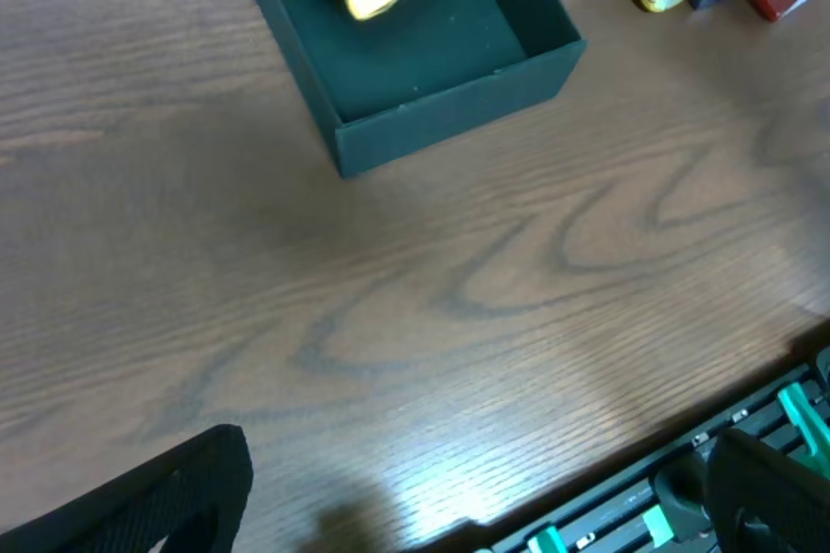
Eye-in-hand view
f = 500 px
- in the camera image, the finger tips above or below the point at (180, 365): below
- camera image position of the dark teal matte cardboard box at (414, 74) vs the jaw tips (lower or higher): higher
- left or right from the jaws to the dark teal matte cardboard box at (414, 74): left
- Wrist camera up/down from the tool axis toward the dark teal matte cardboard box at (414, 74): up
